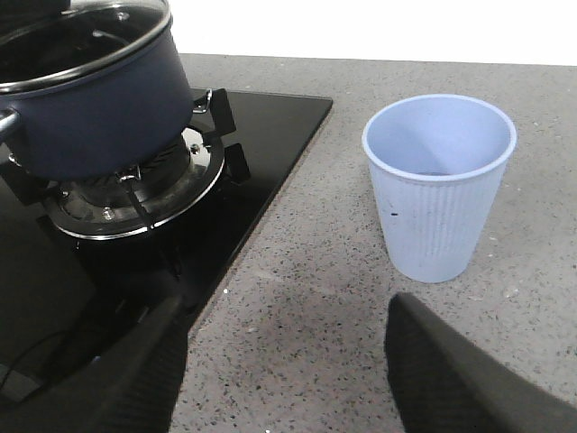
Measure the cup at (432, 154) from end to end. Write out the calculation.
True span ≈ 11.8 cm
Edges: (391, 260), (456, 95)
Apparent span = √((456 - 391)² + (260 - 95)²) = 177 px
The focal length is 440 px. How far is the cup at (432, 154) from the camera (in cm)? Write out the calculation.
Distance from the camera = focal length · true span / apparent span = 440 · 11.8 / 177 = 29.3 cm
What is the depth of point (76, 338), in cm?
31.7
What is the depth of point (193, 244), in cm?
36.5
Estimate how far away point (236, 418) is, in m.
0.263
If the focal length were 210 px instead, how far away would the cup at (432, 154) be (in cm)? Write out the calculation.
Distance from the camera = focal length · true span / apparent span = 210 · 11.8 / 177 = 14.0 cm
